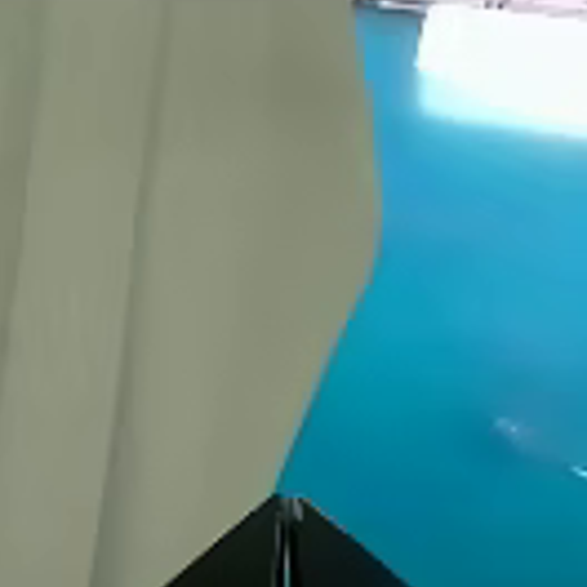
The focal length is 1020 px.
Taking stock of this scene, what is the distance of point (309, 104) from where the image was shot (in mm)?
367

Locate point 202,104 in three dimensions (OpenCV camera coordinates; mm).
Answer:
(-32, -67, 372)

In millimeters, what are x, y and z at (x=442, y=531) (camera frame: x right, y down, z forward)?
(51, 81, 340)

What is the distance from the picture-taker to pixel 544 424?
342mm

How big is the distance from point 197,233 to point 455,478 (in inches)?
4.86

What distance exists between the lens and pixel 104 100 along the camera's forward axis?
1.234 feet

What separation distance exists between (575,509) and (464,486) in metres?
0.037

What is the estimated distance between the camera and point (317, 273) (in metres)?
0.355

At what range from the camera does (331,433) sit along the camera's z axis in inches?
13.96

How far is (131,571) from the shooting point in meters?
0.339

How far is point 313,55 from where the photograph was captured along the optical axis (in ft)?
1.211

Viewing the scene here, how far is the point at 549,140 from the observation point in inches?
14.23

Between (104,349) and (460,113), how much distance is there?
150mm

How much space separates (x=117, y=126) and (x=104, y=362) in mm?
86

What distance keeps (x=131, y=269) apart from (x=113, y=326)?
21 millimetres

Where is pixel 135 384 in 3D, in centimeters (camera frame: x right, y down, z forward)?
(-5.5, 3.1, 35.1)

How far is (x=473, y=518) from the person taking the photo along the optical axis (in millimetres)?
340

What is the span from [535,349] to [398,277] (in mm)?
54
